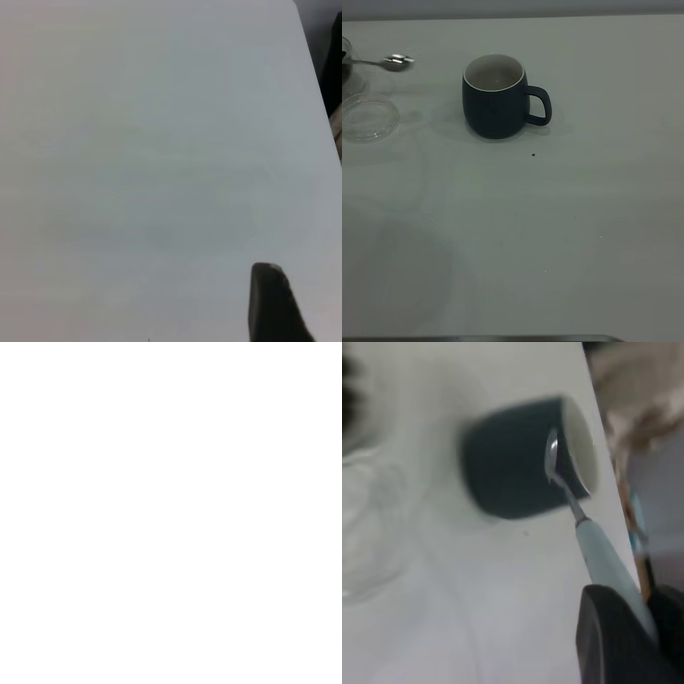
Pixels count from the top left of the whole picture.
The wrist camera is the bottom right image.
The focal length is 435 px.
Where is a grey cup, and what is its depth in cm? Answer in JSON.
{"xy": [513, 466], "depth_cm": 32.9}
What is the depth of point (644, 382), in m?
1.070
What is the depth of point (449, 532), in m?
0.319
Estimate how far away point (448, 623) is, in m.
0.297
